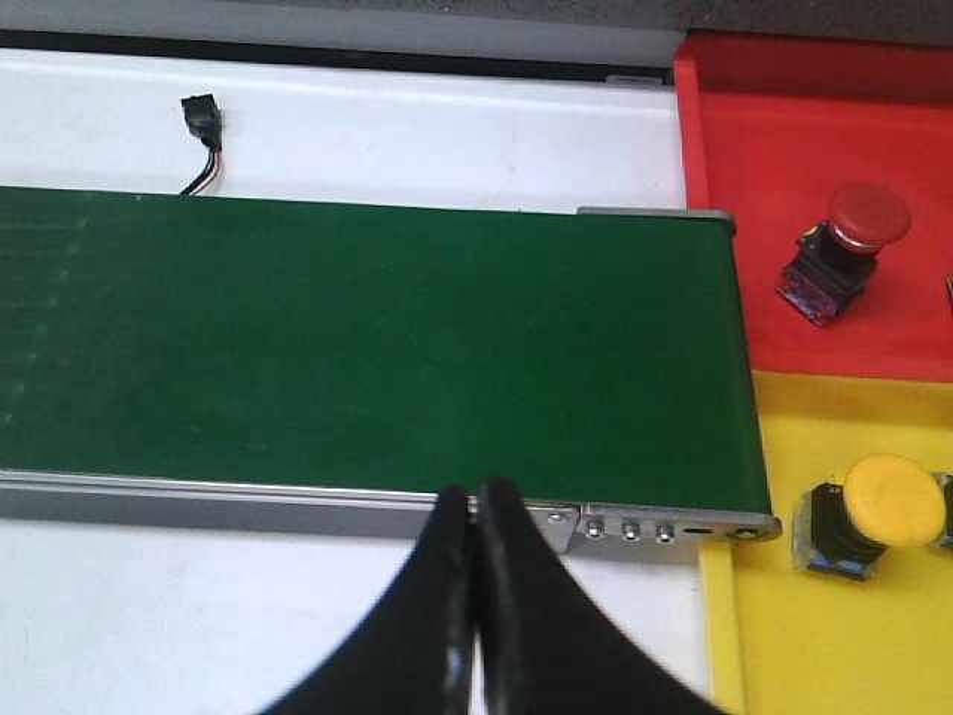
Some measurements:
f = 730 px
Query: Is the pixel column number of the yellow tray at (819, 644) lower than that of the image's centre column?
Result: no
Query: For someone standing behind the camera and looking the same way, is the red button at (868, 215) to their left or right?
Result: right
